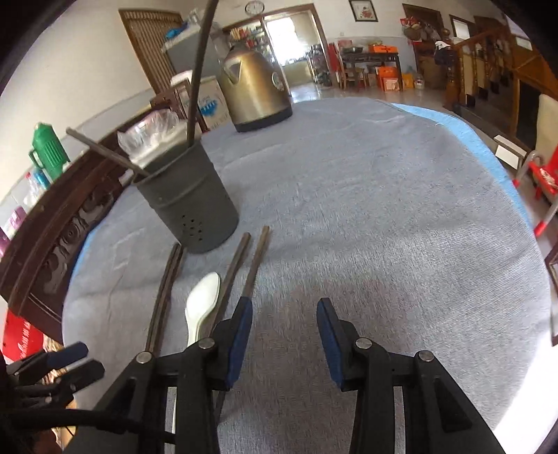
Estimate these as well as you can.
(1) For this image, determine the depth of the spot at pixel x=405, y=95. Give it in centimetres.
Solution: 237.2 centimetres
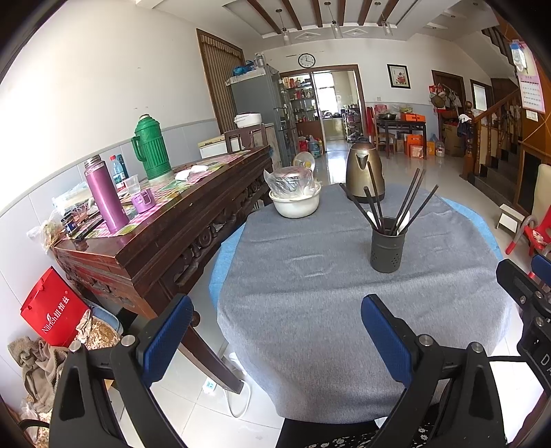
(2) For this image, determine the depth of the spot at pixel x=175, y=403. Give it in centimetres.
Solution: 68.9 centimetres
